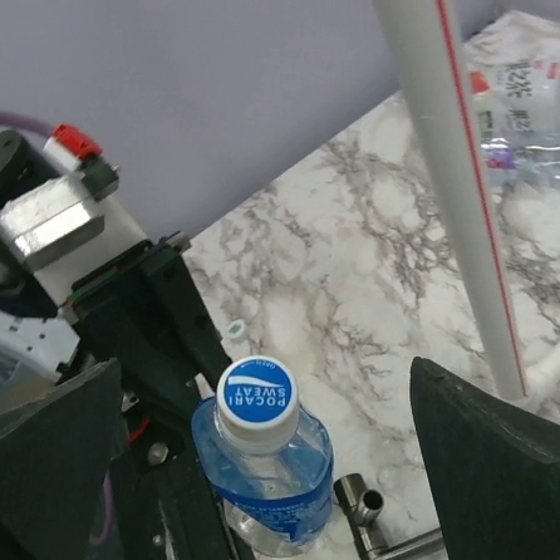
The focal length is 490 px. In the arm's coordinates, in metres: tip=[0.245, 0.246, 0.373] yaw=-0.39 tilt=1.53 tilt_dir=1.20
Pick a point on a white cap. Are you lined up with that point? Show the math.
White cap: at (256, 392)
Where the gripper would land if lowered straight down: (304, 408)
Gap right in the image ~ -0.013 m
Gap up in the image ~ 0.006 m
Image right, in the arm's axes = (cos(yaw), sin(yaw)) = (cos(-0.39), sin(-0.39)) = (0.925, -0.380)
Image up, in the arm's axes = (-sin(yaw), cos(yaw)) = (0.380, 0.925)
Move = gap right * image right + gap up * image up = -0.013 * (0.925, -0.380) + 0.006 * (0.380, 0.925) = (-0.010, 0.010) m
Goal = tip + move = (0.245, 0.246) + (-0.010, 0.010) = (0.235, 0.256) m
Length of the move = sqrt((-0.010)**2 + 0.010**2) = 0.014 m
Lined up (within 0.02 m)? 0.014 < 0.02, so yes
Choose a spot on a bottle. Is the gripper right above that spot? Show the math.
Bottle: at (264, 451)
Where the gripper would land if lowered straight down: (304, 408)
Gap right in the image ~ -0.021 m
Gap up in the image ~ -0.007 m
Image right, in the arm's axes = (cos(yaw), sin(yaw)) = (cos(-0.39), sin(-0.39)) = (0.925, -0.380)
Image up, in the arm's axes = (-sin(yaw), cos(yaw)) = (0.380, 0.925)
Move = gap right * image right + gap up * image up = -0.021 * (0.925, -0.380) + (-0.007) * (0.380, 0.925) = (-0.022, 0.002) m
Goal = tip + move = (0.245, 0.246) + (-0.022, 0.002) = (0.223, 0.248) m
Length of the move = sqrt((-0.022)**2 + 0.002**2) = 0.022 m
Lined up (within 0.02 m)? 0.022 >= 0.02, so no
